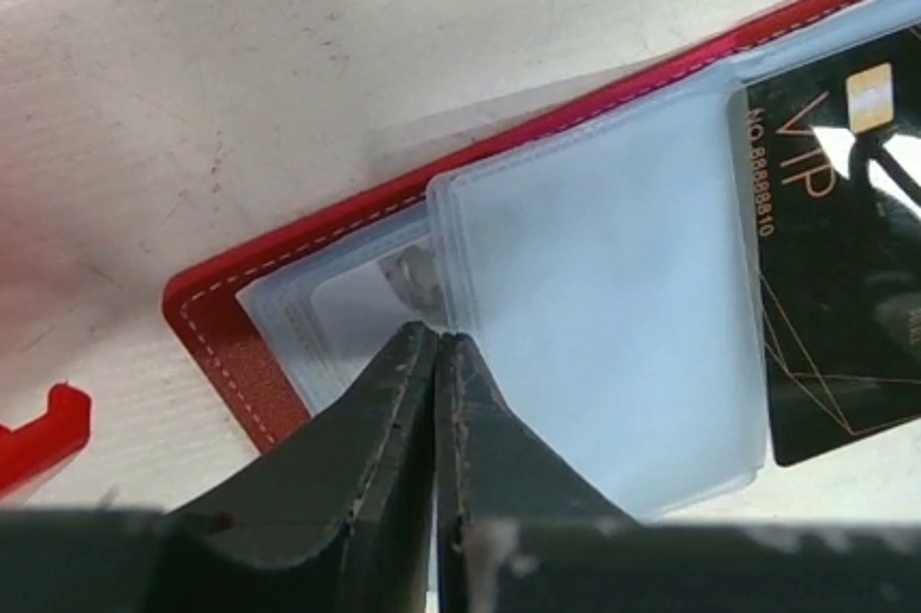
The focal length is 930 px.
1. I need to line up with the dark credit card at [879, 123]. How far sideways? Give it in mm.
Right: 79 mm.
2. Project the fingertip-to-dark credit card vector onto the approach axis: how long is it? Give it in mm.
42 mm.
